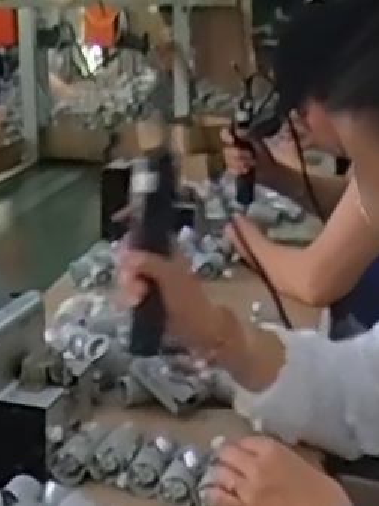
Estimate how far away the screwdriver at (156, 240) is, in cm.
88.5
